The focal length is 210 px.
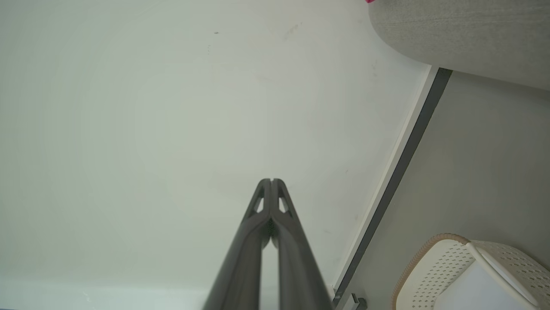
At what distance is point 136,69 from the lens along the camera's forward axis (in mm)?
478

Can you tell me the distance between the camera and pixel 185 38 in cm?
45.3

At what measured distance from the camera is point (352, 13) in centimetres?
44.7

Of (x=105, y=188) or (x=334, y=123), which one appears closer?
(x=334, y=123)

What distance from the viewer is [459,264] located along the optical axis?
1.392 feet

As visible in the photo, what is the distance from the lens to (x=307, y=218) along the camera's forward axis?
76.4 centimetres

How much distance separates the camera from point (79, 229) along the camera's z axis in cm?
71.9

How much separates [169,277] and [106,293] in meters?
0.343

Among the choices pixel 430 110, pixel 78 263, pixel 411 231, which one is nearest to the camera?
pixel 430 110

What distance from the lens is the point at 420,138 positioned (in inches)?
24.18

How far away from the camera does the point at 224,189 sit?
2.207ft

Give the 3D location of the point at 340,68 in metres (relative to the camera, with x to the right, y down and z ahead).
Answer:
(0.161, -0.250, 0.506)

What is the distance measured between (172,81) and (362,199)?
0.677m

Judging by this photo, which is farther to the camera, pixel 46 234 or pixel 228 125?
pixel 46 234

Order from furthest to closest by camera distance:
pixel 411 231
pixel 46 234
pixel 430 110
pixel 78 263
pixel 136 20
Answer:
pixel 78 263 → pixel 46 234 → pixel 411 231 → pixel 430 110 → pixel 136 20

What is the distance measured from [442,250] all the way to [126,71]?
79.1cm

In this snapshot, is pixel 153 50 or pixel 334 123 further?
pixel 334 123

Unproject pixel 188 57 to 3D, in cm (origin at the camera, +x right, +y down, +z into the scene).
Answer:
(-19.5, -25.9, 47.4)

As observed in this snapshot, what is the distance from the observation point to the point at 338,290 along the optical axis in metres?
1.010

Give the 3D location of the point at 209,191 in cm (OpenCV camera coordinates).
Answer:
(-20.8, 6.4, 67.5)

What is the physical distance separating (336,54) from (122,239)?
0.920 m

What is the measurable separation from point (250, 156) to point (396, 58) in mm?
450

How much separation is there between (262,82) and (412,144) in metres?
0.477
